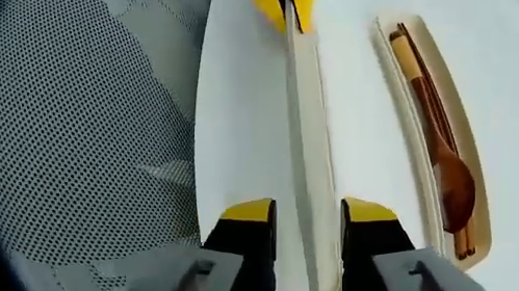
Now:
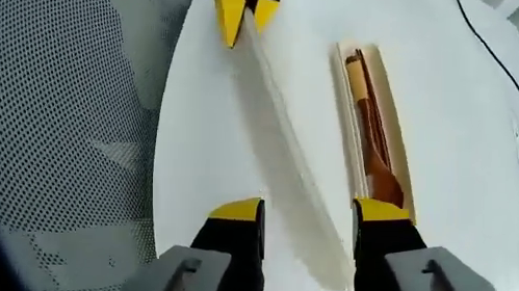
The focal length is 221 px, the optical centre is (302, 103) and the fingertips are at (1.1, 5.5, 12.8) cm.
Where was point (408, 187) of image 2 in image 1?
[479, 174]
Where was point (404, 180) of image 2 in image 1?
[474, 167]
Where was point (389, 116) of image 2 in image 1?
[448, 94]
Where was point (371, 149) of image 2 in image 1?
[435, 134]
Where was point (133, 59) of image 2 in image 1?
[163, 78]
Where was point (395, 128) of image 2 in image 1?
[458, 109]
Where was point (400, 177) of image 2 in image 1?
[470, 164]
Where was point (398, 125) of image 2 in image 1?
[461, 105]
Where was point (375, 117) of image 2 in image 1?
[434, 98]
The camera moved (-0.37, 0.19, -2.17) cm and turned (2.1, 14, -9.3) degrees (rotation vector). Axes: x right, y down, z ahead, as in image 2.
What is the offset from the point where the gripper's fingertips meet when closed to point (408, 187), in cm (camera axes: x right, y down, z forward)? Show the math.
Match in image 1: (479, 174)
Lens distortion: too large to triangulate
Estimated depth ~ 17.4 cm
Right of the camera ~ 9.6 cm
Down from the camera ~ 7.7 cm
Offset = (right, down, depth) - fingertips = (9.6, 7.7, 17.4) - (1.1, 5.5, 12.8) = (8.5, 2.2, 4.6) cm
Between the fingers? no
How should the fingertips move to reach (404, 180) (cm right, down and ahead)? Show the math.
Match in image 1: (474, 167)
Lens distortion: too large to triangulate
Estimated depth ~ 17.9 cm
Right of the camera ~ 9.3 cm
Down from the camera ~ 7.1 cm
Offset = (right, down, depth) - fingertips = (9.3, 7.1, 17.9) - (1.1, 5.5, 12.8) = (8.2, 1.6, 5.1) cm
Between the fingers? no
